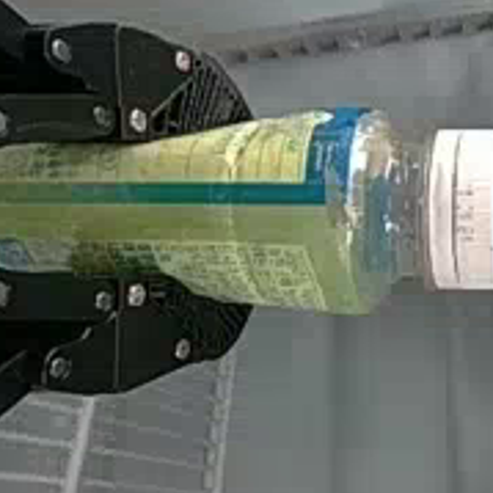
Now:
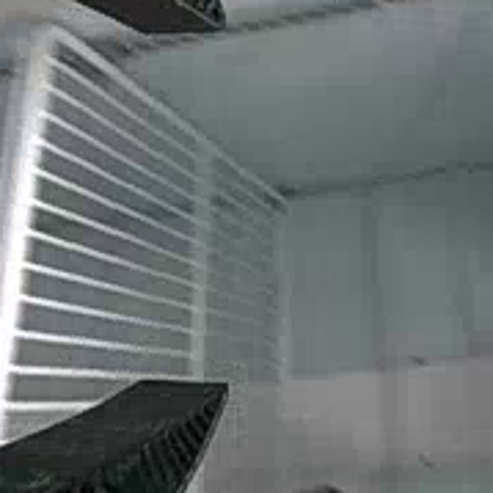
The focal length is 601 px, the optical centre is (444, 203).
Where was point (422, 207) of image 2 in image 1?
[404, 321]
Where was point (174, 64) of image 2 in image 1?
hidden
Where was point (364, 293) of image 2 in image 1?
[325, 427]
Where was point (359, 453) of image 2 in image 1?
out of view
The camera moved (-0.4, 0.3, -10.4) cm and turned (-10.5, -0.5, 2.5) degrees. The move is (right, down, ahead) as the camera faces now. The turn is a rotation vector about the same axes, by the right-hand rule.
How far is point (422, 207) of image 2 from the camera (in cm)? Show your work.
In image 1: (404, 321)
Lens distortion: small
Without the rotation = (404, 321) rotated by (10.5, 0.5, -2.5) degrees = (413, 211)
Disparity in x = 413 - 422 = -9 px, too small to triangulate
Estimated depth ≈ 63.5 cm
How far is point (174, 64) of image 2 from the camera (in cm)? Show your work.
In image 1: hidden, so can't triangulate
Estimated depth ≈ 39.4 cm
